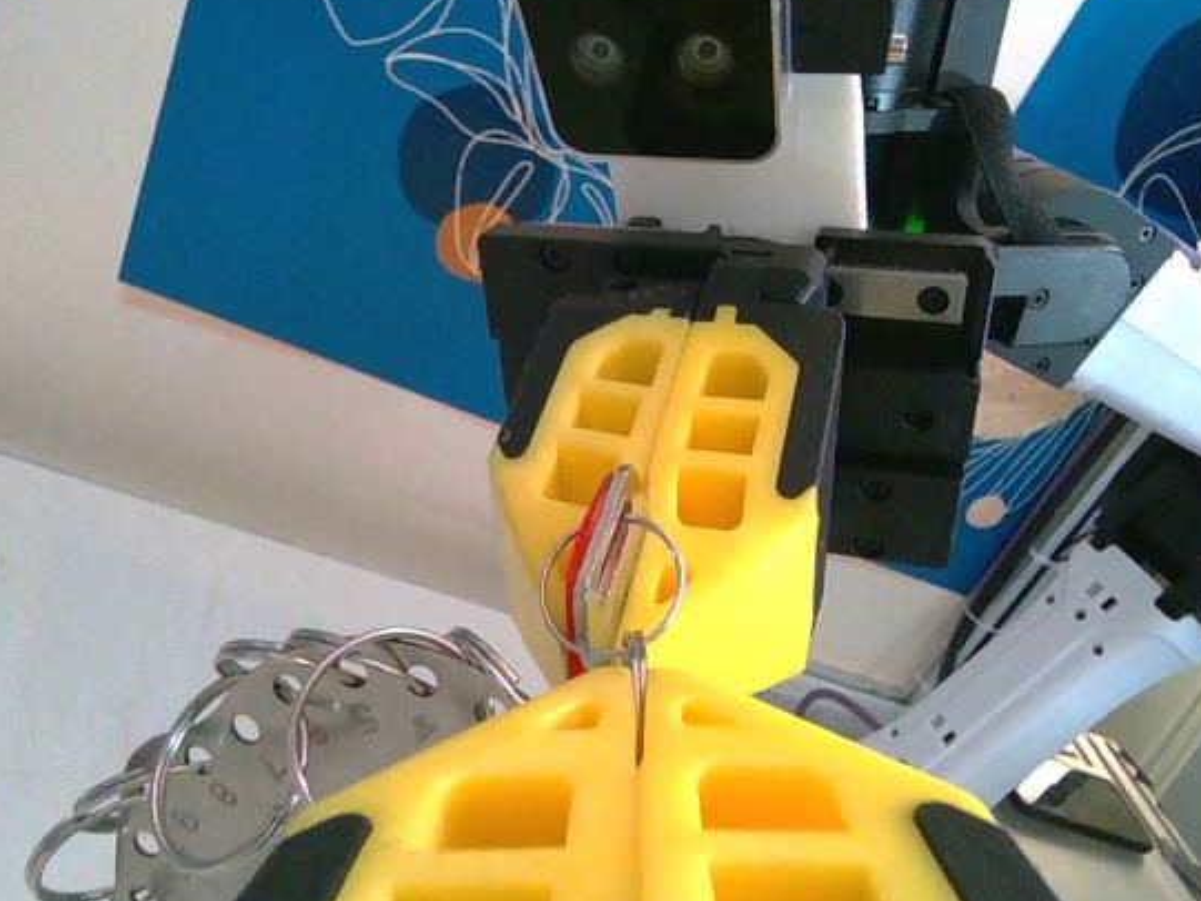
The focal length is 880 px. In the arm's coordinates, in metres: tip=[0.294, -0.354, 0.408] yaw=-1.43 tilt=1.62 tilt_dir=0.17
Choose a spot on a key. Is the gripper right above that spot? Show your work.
Key: at (600, 555)
Where the gripper would land: below the picture
Gap right in the picture ≈ -0.008 m
Gap up in the picture ≈ 0.020 m
Picture right, in the arm's axes = (cos(yaw), sin(yaw)) = (cos(-1.43), sin(-1.43)) = (0.140, -0.990)
Picture up, in the arm's axes = (-sin(yaw), cos(yaw)) = (0.990, 0.140)
Move = gap right * picture right + gap up * picture up = -0.008 * (0.140, -0.990) + 0.020 * (0.990, 0.140) = (0.019, 0.011) m
New position = tip + move = (0.294, -0.354) + (0.019, 0.011) = (0.313, -0.343) m
Length of the move = sqrt(0.019^2 + 0.011^2) = 0.022 m
Lined up (within 0.02 m)? 0.022 >= 0.02, so no
